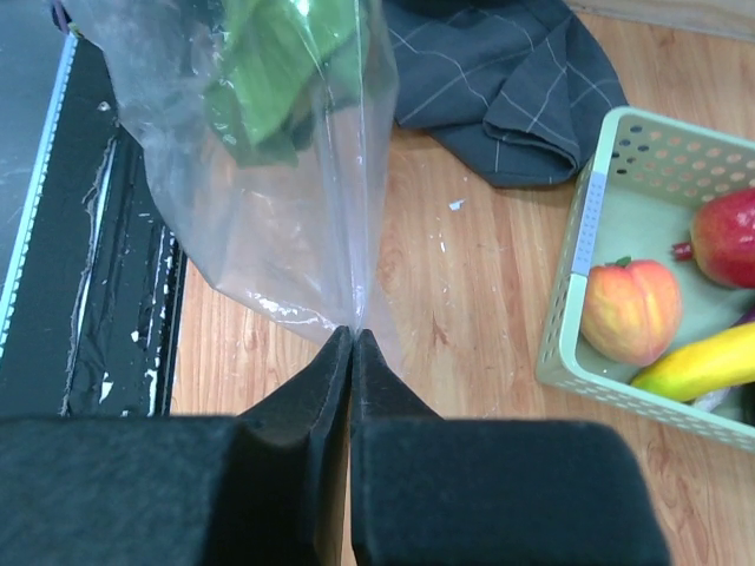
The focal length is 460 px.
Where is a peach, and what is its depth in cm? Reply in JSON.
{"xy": [632, 311], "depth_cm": 30.1}
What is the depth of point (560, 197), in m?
0.406
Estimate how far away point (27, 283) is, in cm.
36.2
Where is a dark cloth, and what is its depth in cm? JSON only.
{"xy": [510, 81], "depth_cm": 39.7}
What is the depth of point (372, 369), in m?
0.105
